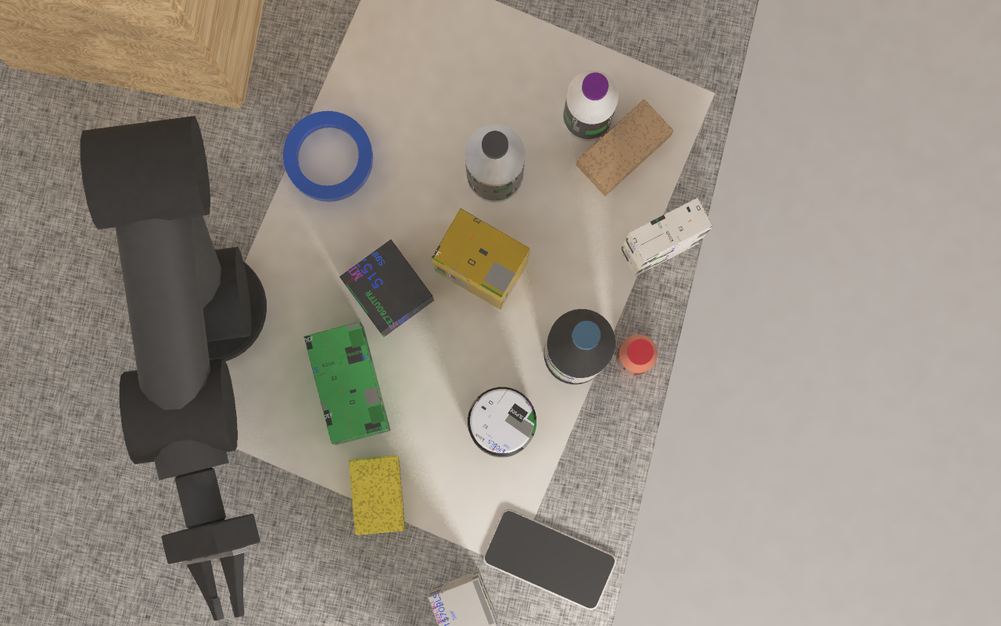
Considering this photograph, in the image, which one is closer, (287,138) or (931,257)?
(287,138)

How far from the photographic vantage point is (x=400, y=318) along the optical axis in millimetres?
2285

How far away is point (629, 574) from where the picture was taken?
10.013ft

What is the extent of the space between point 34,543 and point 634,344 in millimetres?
764

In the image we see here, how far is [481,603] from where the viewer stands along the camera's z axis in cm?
212.6

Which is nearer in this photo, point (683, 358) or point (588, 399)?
point (588, 399)

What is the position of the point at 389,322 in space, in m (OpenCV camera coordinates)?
(-0.133, 0.012, 2.284)

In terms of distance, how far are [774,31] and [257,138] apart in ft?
3.588

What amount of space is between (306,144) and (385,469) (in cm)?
41.2

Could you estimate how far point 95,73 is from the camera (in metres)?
2.304

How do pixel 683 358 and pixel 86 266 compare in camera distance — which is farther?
pixel 683 358

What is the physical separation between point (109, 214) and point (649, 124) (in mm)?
697

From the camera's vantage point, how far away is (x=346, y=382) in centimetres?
226.4

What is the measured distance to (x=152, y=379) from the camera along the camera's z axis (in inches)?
82.72

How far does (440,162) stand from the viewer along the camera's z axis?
2.365 meters

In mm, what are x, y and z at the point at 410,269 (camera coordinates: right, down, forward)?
(-107, -52, 2290)

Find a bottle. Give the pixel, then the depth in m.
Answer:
(590, 105), 2.209 m

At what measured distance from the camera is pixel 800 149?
3.113 meters
